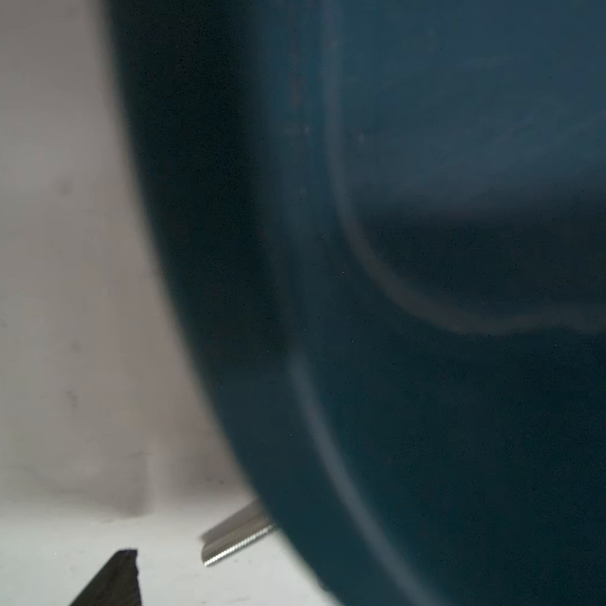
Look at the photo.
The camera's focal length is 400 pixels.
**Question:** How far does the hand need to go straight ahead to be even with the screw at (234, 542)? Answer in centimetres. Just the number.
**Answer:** 1.3

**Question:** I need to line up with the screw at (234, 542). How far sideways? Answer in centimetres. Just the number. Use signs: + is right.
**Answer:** -0.8

